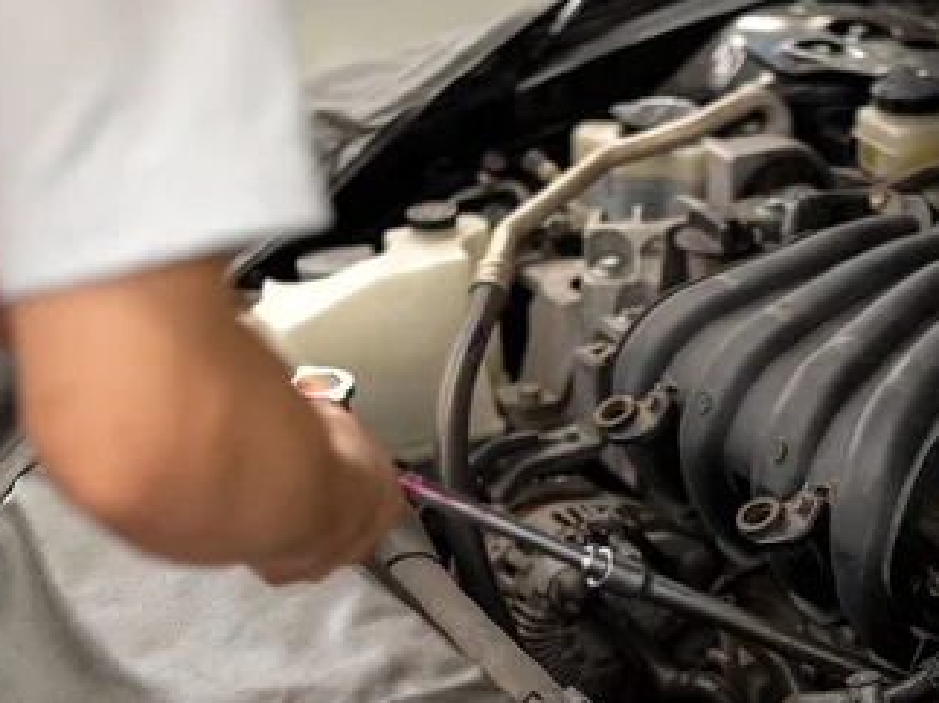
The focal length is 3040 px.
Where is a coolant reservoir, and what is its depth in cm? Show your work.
Pixel: (391, 323)
Opposite edges: (370, 434), (414, 207)
Span in the image = sqrt((414 - 370)^2 + (434 - 207)^2) = 231 px
Real span: about 16.4 cm
Depth = focal length * real span / span in the image = 3040 * 16.4 / 231 = 215.8 cm
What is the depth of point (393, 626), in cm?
165.8
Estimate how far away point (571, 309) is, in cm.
218.6
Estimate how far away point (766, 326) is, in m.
1.923
